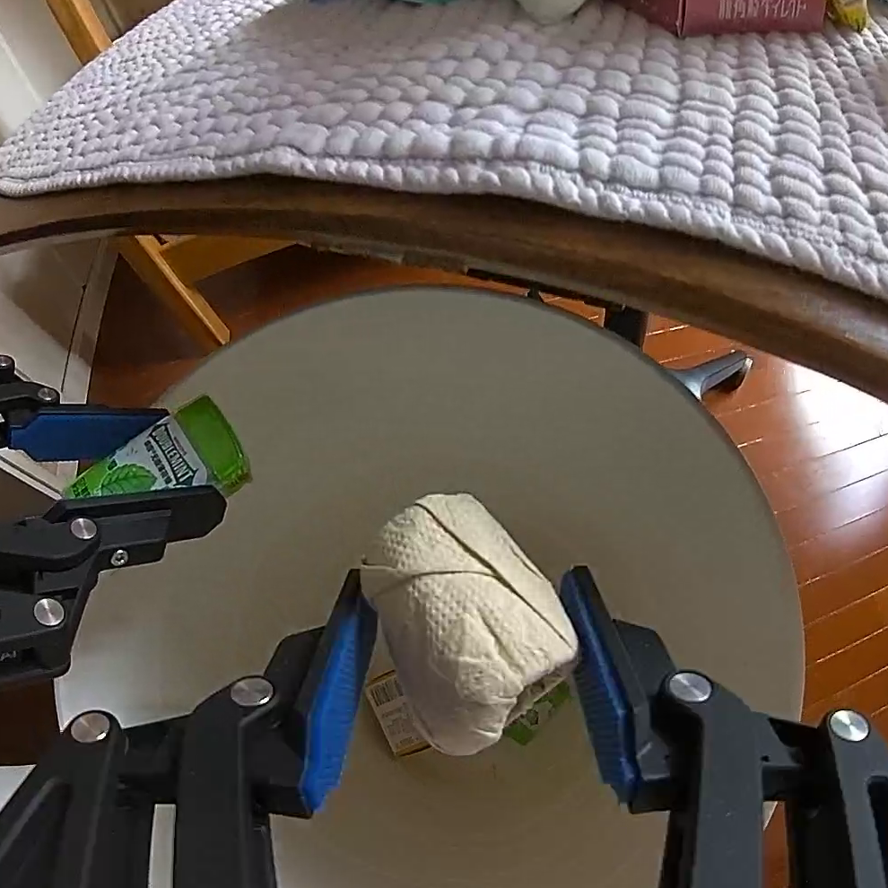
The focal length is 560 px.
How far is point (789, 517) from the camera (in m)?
1.089
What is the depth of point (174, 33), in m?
0.227
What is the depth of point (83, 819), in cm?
4.6
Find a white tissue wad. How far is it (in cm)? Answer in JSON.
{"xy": [475, 626], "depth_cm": 9.6}
